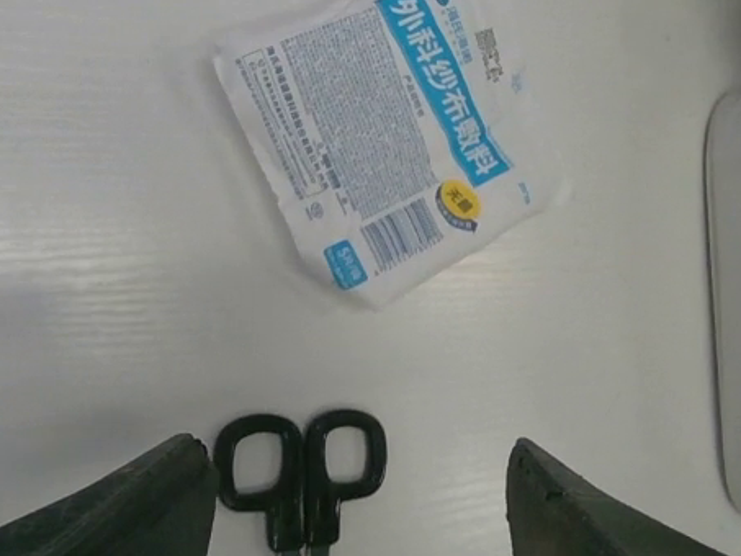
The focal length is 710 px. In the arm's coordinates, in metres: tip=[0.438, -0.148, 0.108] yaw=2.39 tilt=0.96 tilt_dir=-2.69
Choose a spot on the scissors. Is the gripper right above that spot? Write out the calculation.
Scissors: pixel (298, 475)
Spot straight below the gripper: (234, 412)
Gap right in the image ~ 0.023 m
Gap up in the image ~ -0.023 m
Image right, in the arm's axes = (cos(yaw), sin(yaw)) = (cos(2.39), sin(2.39)) = (-0.731, 0.683)
Image up, in the arm's axes = (-sin(yaw), cos(yaw)) = (-0.683, -0.731)
Move = gap right * image right + gap up * image up = 0.023 * (-0.731, 0.683) + (-0.023) * (-0.683, -0.731) = (-0.001, 0.033) m
Goal = tip + move = (0.438, -0.148) + (-0.001, 0.033) = (0.437, -0.115) m
Distance to move = sqrt((-0.001)**2 + 0.033**2) = 0.033 m
Lined up (within 0.02 m)? 0.033 >= 0.02, so no
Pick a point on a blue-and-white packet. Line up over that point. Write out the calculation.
Blue-and-white packet: pixel (388, 131)
Spot straight below the gripper: (234, 412)
Gap right in the image ~ 0.048 m
Gap up in the image ~ 0.094 m
Image right, in the arm's axes = (cos(yaw), sin(yaw)) = (cos(2.39), sin(2.39)) = (-0.731, 0.683)
Image up, in the arm's axes = (-sin(yaw), cos(yaw)) = (-0.683, -0.731)
Move = gap right * image right + gap up * image up = 0.048 * (-0.731, 0.683) + 0.094 * (-0.683, -0.731) = (-0.099, -0.036) m
Goal = tip + move = (0.438, -0.148) + (-0.099, -0.036) = (0.339, -0.184) m
Distance to move = sqrt((-0.099)**2 + (-0.036)**2) = 0.105 m
Lined up to begin with (within 0.02 m)? 0.105 >= 0.02, so no
